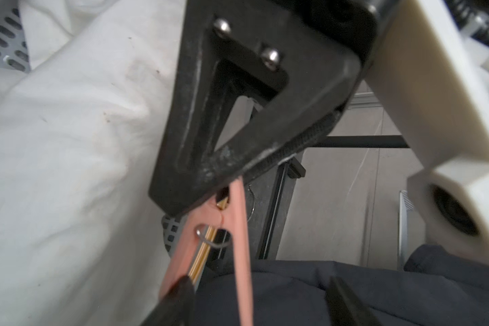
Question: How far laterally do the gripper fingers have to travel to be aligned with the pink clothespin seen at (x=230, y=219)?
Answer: 1.3 cm left.

